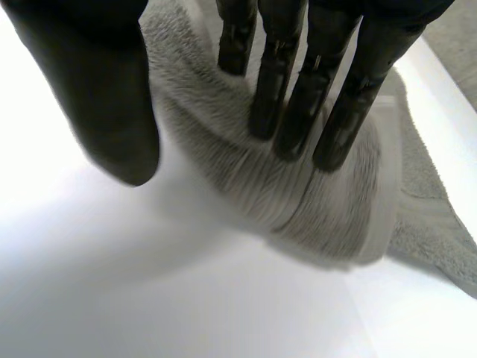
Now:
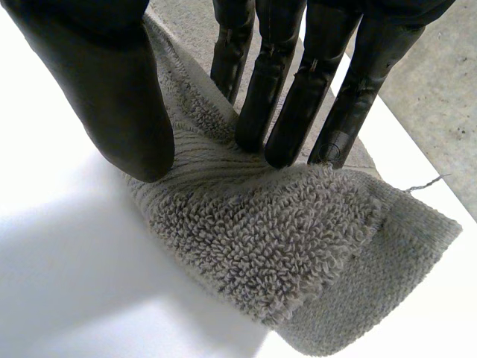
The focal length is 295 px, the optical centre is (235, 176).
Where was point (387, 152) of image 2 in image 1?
[471, 172]
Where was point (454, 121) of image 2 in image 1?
out of view
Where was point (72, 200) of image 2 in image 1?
[145, 234]
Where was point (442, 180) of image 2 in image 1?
out of view
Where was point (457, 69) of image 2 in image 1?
out of view
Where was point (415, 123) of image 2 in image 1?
out of view
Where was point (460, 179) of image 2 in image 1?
out of view
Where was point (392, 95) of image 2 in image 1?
out of view
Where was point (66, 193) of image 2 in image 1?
[141, 228]
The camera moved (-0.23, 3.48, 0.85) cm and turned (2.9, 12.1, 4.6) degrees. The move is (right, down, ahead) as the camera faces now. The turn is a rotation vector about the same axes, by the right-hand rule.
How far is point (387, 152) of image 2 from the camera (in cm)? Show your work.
Match in image 1: (471, 172)
Lens distortion: small
Corrected for the turn = (471, 172) rotated by (-2.9, -12.1, -4.6) degrees = (382, 172)
Parallax in y = 172 − 152 = 20 px
Pixels from centre = 172 − 176 = -4 px
Depth = (focal length × move down − pixels from centre × move ahead) / parallax = (295 × 3.48 − (-4) × 0.85) / 20 = (1026.6 − (-3.4)) / 20 = 1030 / 20 = 51.5 cm
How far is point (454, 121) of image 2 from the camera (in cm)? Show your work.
Match in image 1: out of view, so can't triangulate
Estimated depth ≈ 56.5 cm
